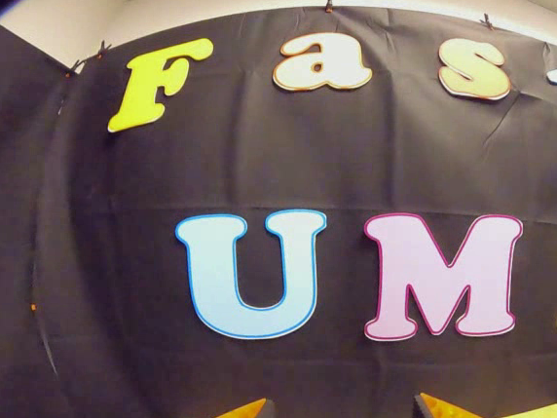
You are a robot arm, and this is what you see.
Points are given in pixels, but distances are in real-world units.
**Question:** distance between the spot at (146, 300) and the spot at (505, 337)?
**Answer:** 34.9 in or so.

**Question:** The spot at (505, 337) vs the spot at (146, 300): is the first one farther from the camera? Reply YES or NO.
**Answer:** NO

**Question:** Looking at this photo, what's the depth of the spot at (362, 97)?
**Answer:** It's about 27.4 in away.

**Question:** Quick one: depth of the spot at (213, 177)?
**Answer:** Its depth is about 28.0 in.

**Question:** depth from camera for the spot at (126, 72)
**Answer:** 31.4 in or so.

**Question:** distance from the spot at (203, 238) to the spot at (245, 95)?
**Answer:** Close to 15.9 in.

